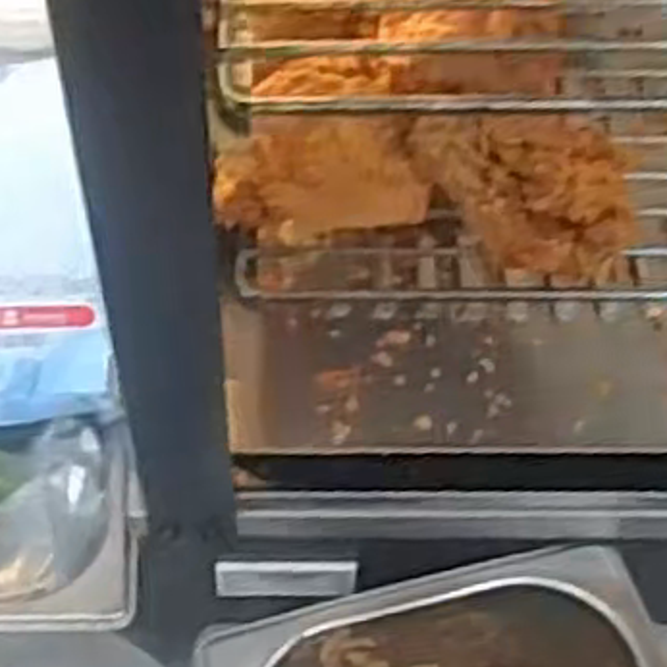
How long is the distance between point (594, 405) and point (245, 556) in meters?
0.16

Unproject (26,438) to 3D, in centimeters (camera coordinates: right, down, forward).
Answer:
(-14.9, 5.1, 61.9)

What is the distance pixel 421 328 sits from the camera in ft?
1.88

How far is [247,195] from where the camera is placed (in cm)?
51.3

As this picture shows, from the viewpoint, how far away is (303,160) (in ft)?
1.67

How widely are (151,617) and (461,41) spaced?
0.28 m

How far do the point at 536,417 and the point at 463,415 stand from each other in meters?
0.03

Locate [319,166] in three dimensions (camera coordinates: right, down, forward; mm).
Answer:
(-6, -63, 506)

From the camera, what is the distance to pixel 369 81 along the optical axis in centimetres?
51.5

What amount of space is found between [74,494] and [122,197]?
0.23 metres

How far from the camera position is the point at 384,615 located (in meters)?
0.51

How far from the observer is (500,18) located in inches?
19.60

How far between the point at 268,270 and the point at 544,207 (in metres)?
0.14

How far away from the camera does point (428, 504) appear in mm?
549

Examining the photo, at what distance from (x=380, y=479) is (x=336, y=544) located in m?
0.04

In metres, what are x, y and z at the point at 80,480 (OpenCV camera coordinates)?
(-0.113, 0.066, 0.572)

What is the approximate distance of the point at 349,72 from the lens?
1.697ft

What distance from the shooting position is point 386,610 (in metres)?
0.51
